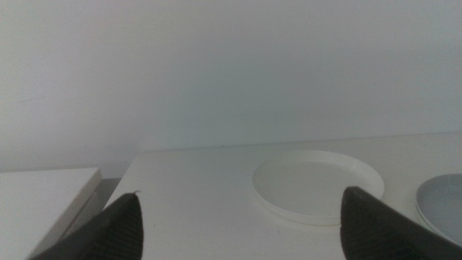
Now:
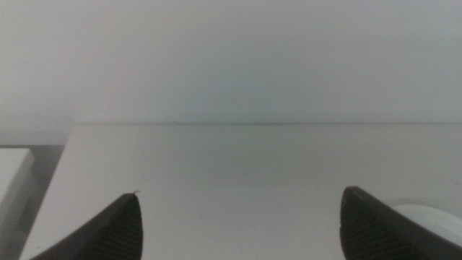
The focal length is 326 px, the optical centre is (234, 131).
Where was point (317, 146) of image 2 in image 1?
[357, 150]
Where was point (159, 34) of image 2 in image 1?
[206, 57]
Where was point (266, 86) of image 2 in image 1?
[299, 99]
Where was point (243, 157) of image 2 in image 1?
[285, 160]
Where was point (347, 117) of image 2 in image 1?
[381, 128]
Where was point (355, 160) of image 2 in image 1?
[397, 156]
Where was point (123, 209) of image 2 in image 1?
on the gripper
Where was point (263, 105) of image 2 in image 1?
[298, 120]
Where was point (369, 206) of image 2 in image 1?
on the gripper
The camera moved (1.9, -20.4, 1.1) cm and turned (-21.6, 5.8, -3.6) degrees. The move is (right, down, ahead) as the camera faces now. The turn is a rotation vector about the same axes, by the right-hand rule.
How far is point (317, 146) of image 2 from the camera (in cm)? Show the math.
Match in image 1: (357, 150)
Lens distortion: small
With the camera's turn undone = (357, 150) rotated by (21.6, -5.8, 3.6) degrees = (327, 32)
Disparity in y = 32 − 146 = -114 px
Pixels from centre = 32 − 131 = -99 px
Depth = (focal length × move down − pixels from centre × move ahead) ÷ disparity = (326 × (-20.4) − (-99) × 1.1) ÷ (-114) = (-6650.4 − (-108.9)) ÷ (-114) = -6541.5 ÷ (-114) = 57.4 cm
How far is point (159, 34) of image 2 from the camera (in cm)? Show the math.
Match in image 1: (206, 57)
Lens distortion: small
With the camera's turn undone = (206, 57) rotated by (21.6, -5.8, 3.6) degrees = (174, -98)
Disparity in y = -98 − 34 = -132 px
Pixels from centre = -98 − 131 = -229 px
Depth = (focal length × move down − pixels from centre × move ahead) ÷ disparity = (326 × (-20.4) − (-229) × 1.1) ÷ (-132) = (-6650.4 − (-251.9)) ÷ (-132) = -6398.5 ÷ (-132) = 48.5 cm
